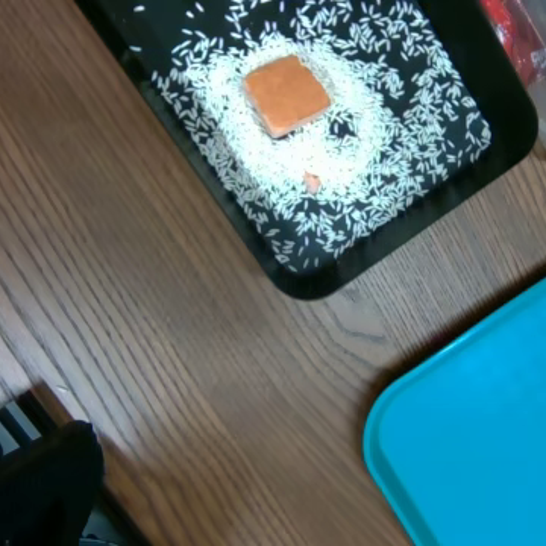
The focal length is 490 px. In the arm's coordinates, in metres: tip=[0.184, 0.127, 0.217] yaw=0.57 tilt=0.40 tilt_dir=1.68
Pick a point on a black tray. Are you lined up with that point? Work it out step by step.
Black tray: pixel (308, 282)
Where the gripper would land: (267, 293)
Error right in the picture: about 0.025 m
Error up in the picture: about 0.008 m
Picture right, in the arm's axes = (cos(yaw), sin(yaw)) = (cos(0.57), sin(0.57)) = (0.842, 0.540)
Picture up, in the arm's axes = (-sin(yaw), cos(yaw)) = (-0.540, 0.842)
Move = error right * picture right + error up * picture up = 0.025 * (0.842, 0.540) + 0.008 * (-0.540, 0.842) = (0.017, 0.020) m
New position = tip + move = (0.184, 0.127) + (0.017, 0.020) = (0.201, 0.147) m
Length of the move = sqrt(0.017^2 + 0.020^2) = 0.026 m
Lined up (within 0.02 m)? 0.026 >= 0.02, so no
